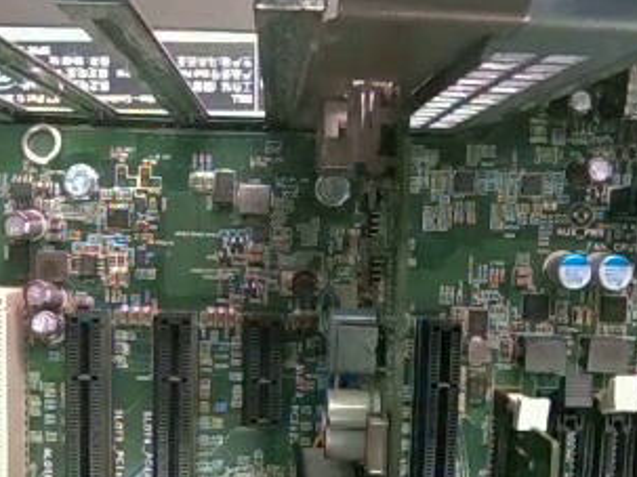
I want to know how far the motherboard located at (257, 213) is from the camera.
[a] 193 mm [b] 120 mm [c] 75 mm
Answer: a
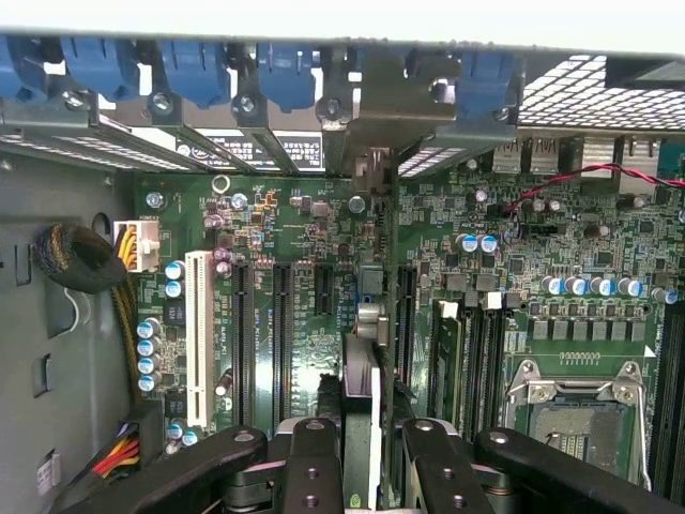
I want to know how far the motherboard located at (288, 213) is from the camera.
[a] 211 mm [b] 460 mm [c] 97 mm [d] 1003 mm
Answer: a
